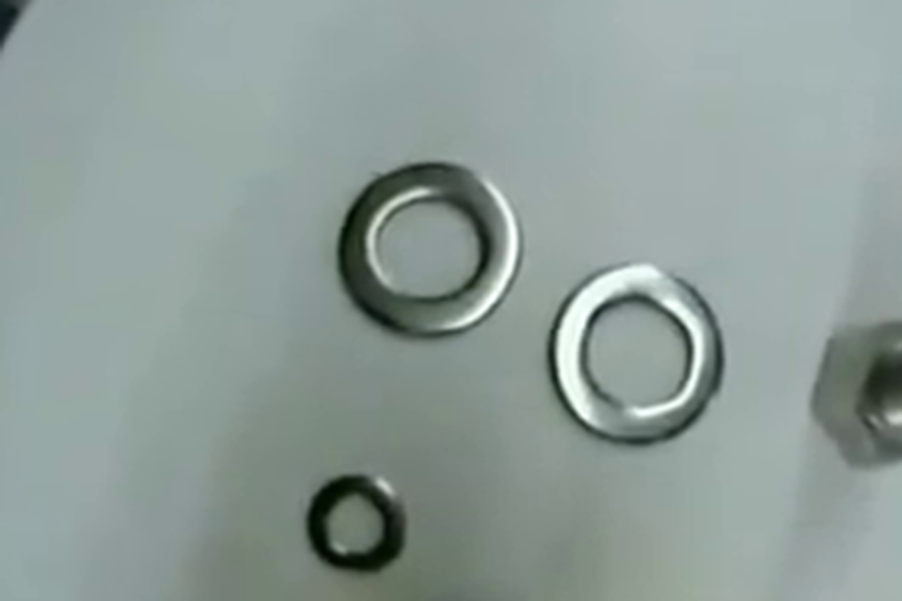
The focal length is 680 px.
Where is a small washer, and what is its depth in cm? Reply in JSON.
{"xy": [634, 282], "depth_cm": 13.1}
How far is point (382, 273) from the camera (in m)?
0.133
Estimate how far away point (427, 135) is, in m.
0.138
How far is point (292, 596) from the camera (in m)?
0.123
